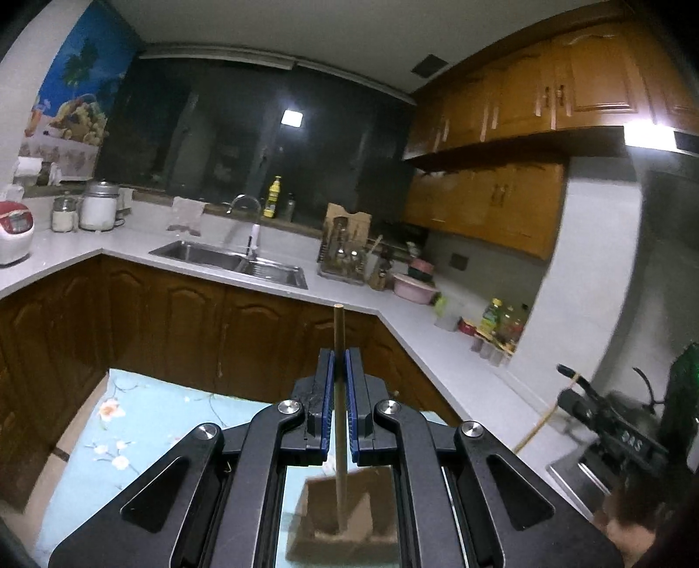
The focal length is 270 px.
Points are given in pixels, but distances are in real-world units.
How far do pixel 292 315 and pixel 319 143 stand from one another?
1.21 m

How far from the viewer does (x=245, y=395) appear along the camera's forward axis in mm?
1303

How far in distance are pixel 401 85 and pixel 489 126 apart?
103.3cm

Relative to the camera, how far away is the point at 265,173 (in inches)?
65.03

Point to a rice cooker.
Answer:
(15, 232)

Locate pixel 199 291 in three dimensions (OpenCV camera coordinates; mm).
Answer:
(-612, 20, 1097)

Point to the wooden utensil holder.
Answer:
(332, 525)

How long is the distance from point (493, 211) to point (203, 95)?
1982mm

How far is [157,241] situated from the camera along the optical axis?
1296 mm

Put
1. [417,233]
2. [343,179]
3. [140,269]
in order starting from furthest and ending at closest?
[417,233]
[343,179]
[140,269]

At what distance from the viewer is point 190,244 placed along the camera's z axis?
144.7 centimetres

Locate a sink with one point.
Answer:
(232,262)

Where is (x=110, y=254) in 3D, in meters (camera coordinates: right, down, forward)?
(-1.079, -0.155, 0.944)

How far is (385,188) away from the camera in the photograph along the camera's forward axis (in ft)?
6.03

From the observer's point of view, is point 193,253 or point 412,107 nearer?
point 193,253

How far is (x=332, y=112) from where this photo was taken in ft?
5.35

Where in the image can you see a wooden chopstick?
[339, 332]

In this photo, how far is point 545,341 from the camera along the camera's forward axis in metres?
0.69

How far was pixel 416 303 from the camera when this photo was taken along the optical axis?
1.62m

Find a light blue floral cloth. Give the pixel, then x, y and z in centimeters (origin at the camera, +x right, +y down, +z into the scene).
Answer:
(140, 420), at (-35.2, 23.9, 34.5)

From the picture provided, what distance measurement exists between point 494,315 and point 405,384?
23.23 inches

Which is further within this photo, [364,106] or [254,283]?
[364,106]
